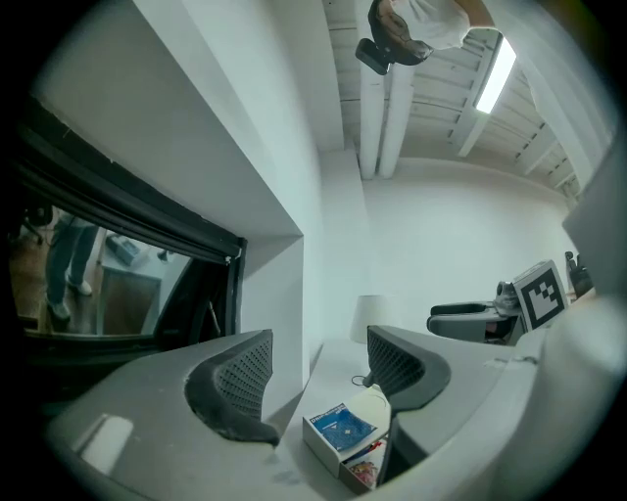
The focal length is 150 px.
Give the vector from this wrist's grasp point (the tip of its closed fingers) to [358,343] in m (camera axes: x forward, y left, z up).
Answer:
(0.776, -0.284, -0.577)

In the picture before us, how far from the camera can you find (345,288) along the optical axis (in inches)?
43.19

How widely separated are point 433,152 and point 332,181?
55.94 inches

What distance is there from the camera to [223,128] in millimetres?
165

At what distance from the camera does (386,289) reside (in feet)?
3.748

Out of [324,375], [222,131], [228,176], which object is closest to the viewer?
[222,131]

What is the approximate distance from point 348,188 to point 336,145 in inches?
20.81

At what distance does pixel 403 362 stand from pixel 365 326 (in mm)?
461

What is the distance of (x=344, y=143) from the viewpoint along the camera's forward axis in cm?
145.6

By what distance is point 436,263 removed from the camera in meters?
1.103

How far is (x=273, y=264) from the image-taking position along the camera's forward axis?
595 mm

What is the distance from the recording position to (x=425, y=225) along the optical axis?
1.217 meters

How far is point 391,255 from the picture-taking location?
3.989 ft

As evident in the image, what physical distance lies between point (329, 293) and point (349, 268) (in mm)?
243

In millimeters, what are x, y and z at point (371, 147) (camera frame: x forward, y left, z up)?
(1093, -498, 915)

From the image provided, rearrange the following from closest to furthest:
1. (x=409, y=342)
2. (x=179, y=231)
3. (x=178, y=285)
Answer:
(x=409, y=342), (x=179, y=231), (x=178, y=285)

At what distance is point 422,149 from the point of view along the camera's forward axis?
1.365 m

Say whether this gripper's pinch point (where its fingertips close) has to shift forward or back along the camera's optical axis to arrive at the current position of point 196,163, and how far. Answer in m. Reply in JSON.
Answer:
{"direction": "forward", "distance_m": 0.109}

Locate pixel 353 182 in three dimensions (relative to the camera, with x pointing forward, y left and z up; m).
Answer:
(1.314, -0.365, 0.659)

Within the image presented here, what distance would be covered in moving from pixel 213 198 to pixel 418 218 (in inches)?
62.33

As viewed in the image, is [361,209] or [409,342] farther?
[361,209]

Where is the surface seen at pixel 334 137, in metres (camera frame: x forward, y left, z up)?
(1.247, -0.194, 1.131)

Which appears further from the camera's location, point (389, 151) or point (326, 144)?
point (326, 144)

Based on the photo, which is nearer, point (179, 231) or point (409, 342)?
point (409, 342)

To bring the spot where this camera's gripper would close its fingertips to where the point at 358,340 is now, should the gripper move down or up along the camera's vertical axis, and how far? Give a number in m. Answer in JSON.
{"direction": "down", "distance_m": 0.259}

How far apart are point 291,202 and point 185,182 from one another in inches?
11.95

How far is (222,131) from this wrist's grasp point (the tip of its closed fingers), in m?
0.289
